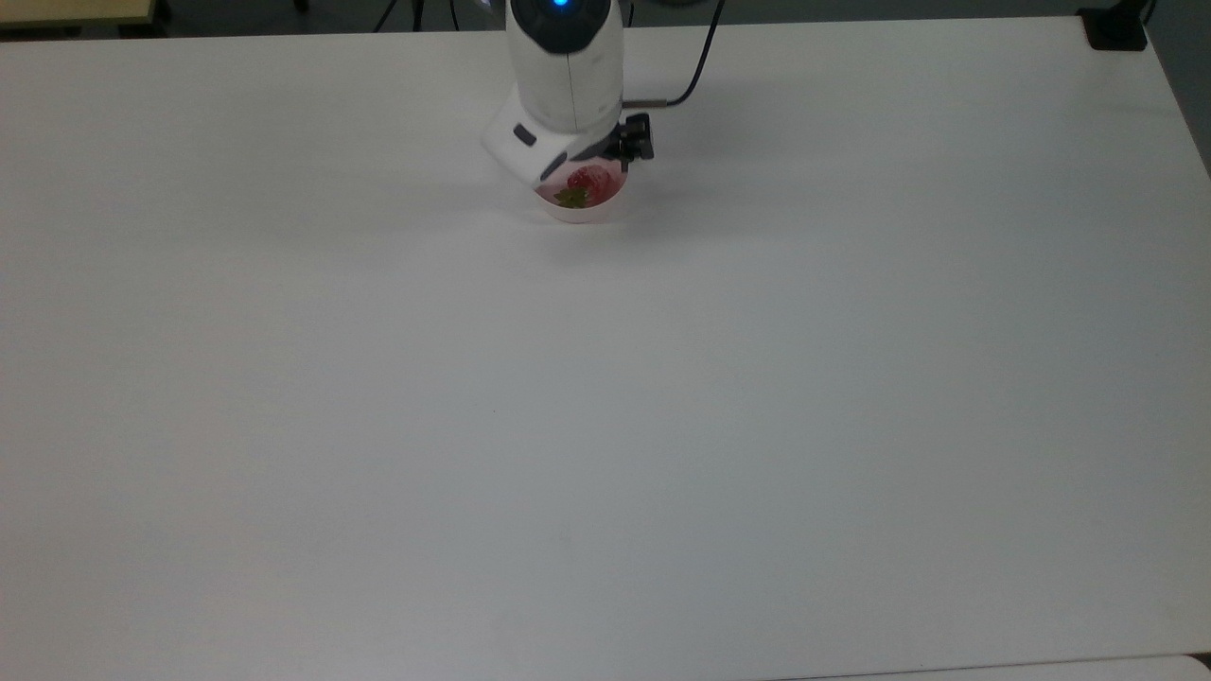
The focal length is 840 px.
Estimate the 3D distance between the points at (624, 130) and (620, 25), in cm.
21.7
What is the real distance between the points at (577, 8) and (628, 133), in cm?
25.3
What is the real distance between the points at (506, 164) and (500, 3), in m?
0.132
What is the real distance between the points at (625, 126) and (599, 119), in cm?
12.5
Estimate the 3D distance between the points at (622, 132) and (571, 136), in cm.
12.5
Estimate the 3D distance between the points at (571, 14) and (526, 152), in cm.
15.8
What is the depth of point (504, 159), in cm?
71.3
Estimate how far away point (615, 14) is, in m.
0.581
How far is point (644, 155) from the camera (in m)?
0.855
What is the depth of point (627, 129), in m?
0.812
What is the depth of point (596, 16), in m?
0.570
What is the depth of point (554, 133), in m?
0.700
